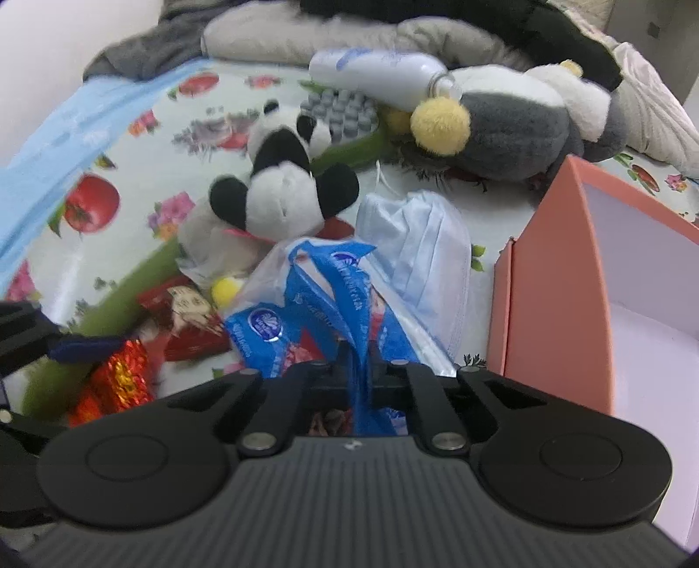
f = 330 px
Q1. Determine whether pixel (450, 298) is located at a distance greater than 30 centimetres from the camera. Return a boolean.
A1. False

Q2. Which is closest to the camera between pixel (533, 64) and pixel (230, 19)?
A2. Pixel (533, 64) is closer.

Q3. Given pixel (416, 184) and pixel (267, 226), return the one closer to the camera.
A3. Going with pixel (267, 226).

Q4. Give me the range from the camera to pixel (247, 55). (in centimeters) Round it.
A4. The depth is 43 centimetres.

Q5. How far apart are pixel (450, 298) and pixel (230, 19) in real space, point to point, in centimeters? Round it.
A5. Roughly 63 centimetres.

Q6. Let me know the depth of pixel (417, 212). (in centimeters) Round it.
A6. Looks like 21 centimetres.

